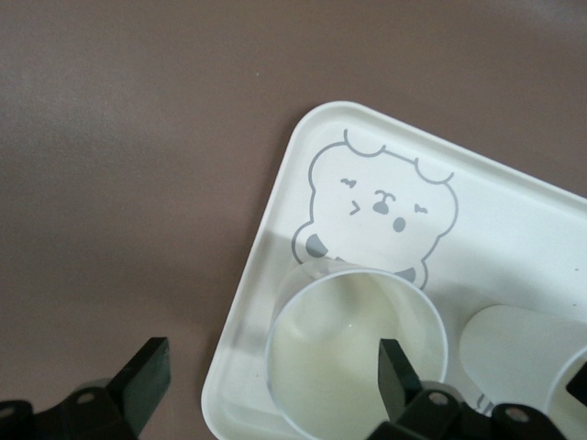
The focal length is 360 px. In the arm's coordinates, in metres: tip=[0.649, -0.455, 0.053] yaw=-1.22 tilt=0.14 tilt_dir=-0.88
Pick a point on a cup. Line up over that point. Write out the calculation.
Cup: pixel (337, 307)
Spot straight below the gripper: (274, 358)
Offset right in the picture ~ 0.043 m
Offset up in the picture ~ 0.007 m
Picture right, in the arm's axes = (cos(yaw), sin(yaw)) = (cos(-1.22), sin(-1.22)) = (0.344, -0.939)
Picture up, in the arm's axes = (-sin(yaw), cos(yaw)) = (0.939, 0.344)
Move = offset right * picture right + offset up * picture up = 0.043 * (0.344, -0.939) + 0.007 * (0.939, 0.344) = (0.021, -0.038) m
New position = tip + move = (0.649, -0.455) + (0.021, -0.038) = (0.670, -0.493) m
Distance to move = sqrt(0.021**2 + (-0.038)**2) = 0.043 m
Lined up to begin with (within 0.02 m)? 0.043 >= 0.02, so no
